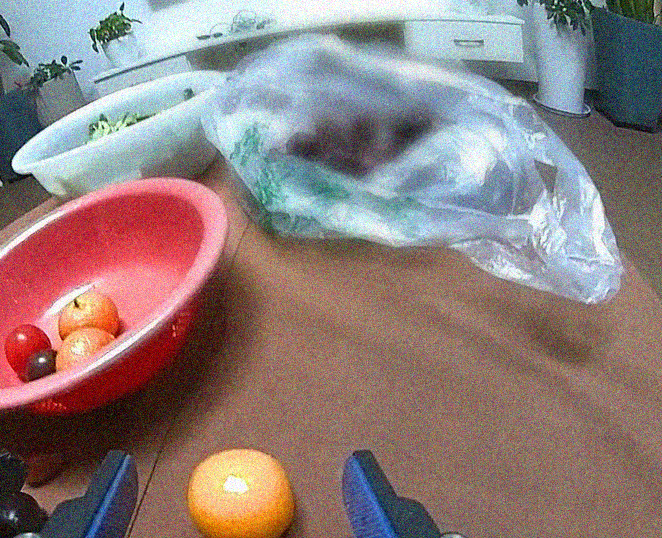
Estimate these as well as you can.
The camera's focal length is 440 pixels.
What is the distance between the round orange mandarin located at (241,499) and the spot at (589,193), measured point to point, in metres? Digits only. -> 0.233
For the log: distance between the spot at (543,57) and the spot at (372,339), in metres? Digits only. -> 2.052
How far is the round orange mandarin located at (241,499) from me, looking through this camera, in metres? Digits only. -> 0.127
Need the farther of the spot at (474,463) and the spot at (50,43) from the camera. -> spot at (50,43)
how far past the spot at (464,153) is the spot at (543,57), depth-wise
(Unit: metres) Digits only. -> 1.427
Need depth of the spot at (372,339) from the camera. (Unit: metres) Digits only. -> 0.224
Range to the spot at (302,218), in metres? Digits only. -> 0.279
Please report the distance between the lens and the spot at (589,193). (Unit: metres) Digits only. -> 0.216
